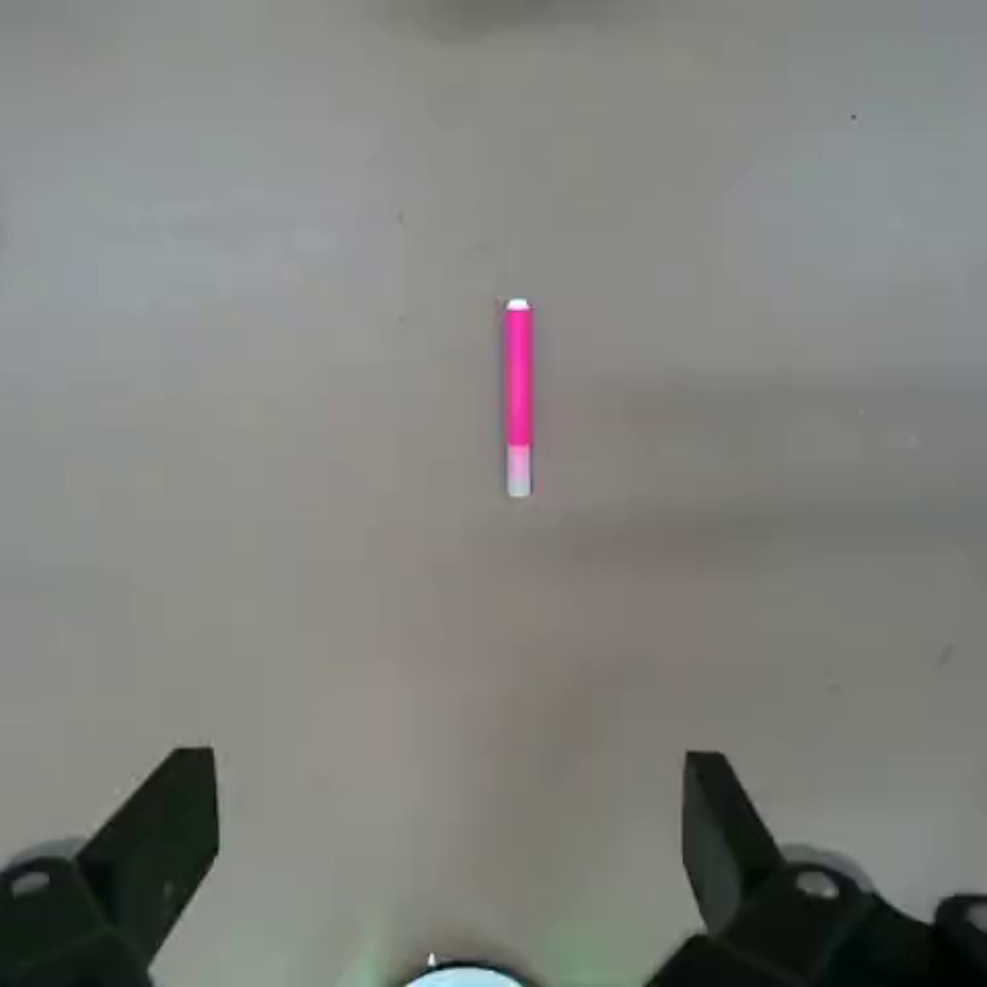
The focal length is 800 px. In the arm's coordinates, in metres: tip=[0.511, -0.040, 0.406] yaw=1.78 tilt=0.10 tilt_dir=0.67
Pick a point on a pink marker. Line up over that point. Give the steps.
Pink marker: at (519, 371)
Where the gripper would land: (469, 451)
Offset right in the picture ≈ 0.034 m
Offset up in the picture ≈ 0.056 m
Picture right, in the arm's axes = (cos(yaw), sin(yaw)) = (cos(1.78), sin(1.78)) = (-0.208, 0.978)
Picture up, in the arm's axes = (-sin(yaw), cos(yaw)) = (-0.978, -0.208)
Move = offset right × picture right + offset up × picture up = 0.034 × (-0.208, 0.978) + 0.056 × (-0.978, -0.208) = (-0.062, 0.022) m
Goal = tip + move = (0.511, -0.040) + (-0.062, 0.022) = (0.449, -0.018) m
Length of the move = √((-0.062)² + 0.022²) = 0.066 m
Lined up to begin with (within 0.02 m)? 0.066 ≥ 0.02, so no
